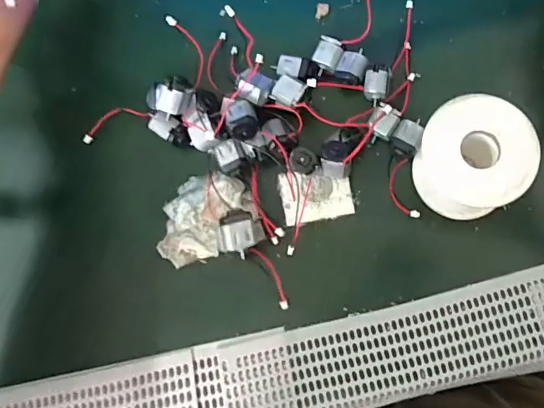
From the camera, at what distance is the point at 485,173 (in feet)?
0.82

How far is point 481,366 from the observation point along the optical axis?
0.29 metres

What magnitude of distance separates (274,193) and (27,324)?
20.1 centimetres

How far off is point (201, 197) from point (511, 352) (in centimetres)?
22.1

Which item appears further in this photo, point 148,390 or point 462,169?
point 148,390

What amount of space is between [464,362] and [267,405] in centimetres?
12.2

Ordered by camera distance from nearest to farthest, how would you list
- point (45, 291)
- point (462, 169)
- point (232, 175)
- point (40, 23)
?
1. point (462, 169)
2. point (232, 175)
3. point (40, 23)
4. point (45, 291)

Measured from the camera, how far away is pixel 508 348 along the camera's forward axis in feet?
0.94

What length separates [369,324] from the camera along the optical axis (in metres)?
0.31

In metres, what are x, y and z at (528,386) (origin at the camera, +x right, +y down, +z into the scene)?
(0.234, 0.166, 0.426)

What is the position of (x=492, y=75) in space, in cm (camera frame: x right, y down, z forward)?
(15.6, -9.1, 31.5)

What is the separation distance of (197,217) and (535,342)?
229 mm

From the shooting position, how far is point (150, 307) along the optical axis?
0.52 meters

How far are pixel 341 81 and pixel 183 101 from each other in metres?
0.10

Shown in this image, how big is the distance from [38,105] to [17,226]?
0.09 metres

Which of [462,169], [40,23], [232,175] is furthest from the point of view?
[40,23]

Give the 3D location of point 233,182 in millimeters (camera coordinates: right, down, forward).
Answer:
(-24, -16, 337)

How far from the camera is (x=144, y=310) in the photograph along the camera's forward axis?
518 millimetres

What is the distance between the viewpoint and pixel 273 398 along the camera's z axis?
1.030 ft

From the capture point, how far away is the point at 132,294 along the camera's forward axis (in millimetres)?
505

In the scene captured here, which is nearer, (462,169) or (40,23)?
(462,169)

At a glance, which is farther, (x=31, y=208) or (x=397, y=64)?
(x=31, y=208)

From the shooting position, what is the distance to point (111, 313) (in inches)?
19.63
